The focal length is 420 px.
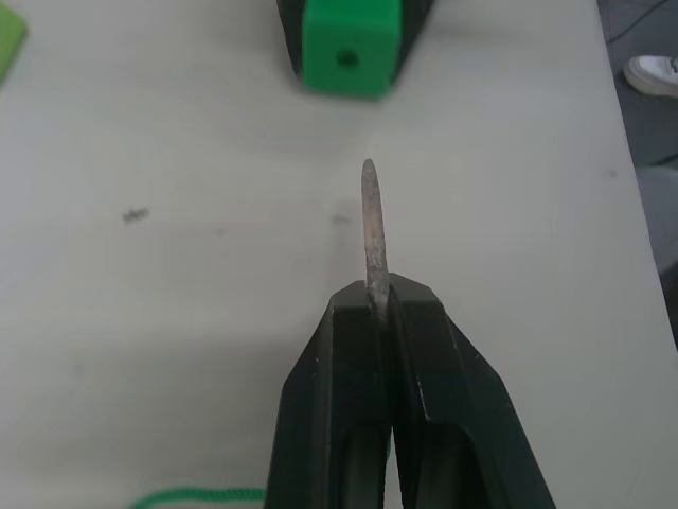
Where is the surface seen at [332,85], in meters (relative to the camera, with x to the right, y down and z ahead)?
(-0.002, -0.057, 0.141)

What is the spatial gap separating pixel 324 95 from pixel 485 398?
0.413 ft

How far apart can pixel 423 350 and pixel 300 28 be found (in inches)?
4.52

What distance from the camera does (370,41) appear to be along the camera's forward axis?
0.128 meters

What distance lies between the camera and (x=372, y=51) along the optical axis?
0.130m

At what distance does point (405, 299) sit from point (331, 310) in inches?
0.54

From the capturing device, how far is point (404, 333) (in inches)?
2.72

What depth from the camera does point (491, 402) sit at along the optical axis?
61 millimetres

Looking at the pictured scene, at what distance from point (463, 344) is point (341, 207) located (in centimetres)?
7.8

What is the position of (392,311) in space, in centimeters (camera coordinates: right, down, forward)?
(1.0, 1.1, 7.8)

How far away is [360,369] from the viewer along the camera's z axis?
2.49 inches

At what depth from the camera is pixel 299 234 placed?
0.434 ft

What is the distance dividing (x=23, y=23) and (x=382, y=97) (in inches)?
5.69

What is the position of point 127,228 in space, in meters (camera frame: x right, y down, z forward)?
(-0.067, -0.008, 0.131)

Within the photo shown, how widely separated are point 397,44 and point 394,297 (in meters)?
0.091

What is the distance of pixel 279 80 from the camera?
15.6 centimetres

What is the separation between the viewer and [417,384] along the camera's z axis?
0.202 feet

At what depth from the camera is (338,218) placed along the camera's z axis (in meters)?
0.135
